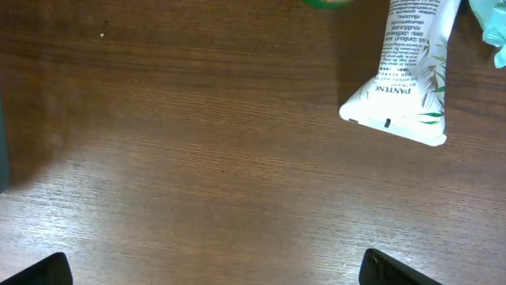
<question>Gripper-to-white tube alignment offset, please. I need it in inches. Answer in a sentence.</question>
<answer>In the wrist camera view, aligning the jaws with the white tube takes a move of 4.9 inches to the right and 0.8 inches up.</answer>
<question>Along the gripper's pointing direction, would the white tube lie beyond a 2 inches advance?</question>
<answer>Yes.</answer>
